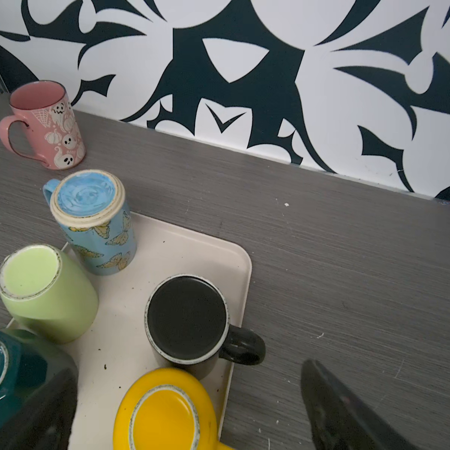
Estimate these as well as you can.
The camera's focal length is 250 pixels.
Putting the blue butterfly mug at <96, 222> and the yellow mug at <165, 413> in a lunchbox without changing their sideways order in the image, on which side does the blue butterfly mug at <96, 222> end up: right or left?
left
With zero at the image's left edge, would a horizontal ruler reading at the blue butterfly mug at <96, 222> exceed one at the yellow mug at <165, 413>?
no
